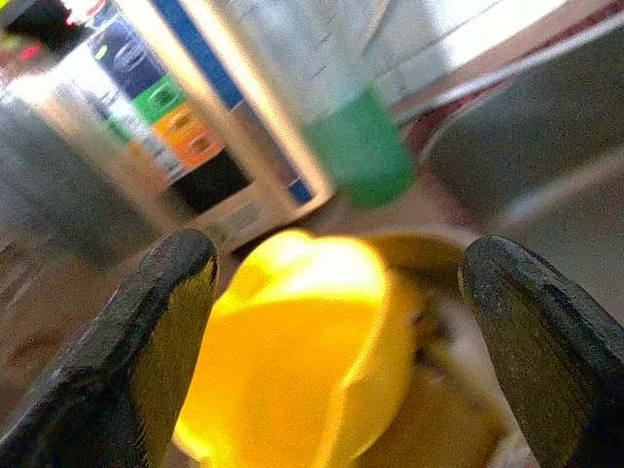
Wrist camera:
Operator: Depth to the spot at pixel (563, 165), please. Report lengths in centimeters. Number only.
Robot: 39.7
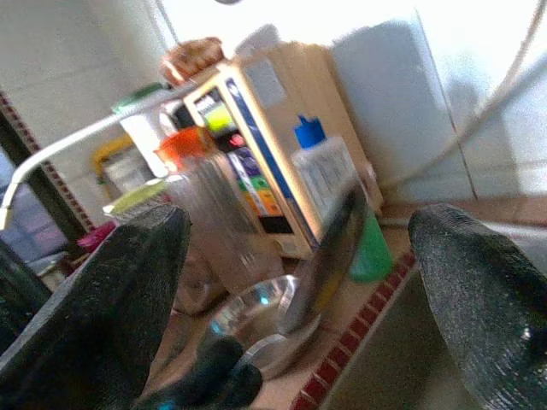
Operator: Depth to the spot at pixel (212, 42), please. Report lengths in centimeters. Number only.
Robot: 54.8
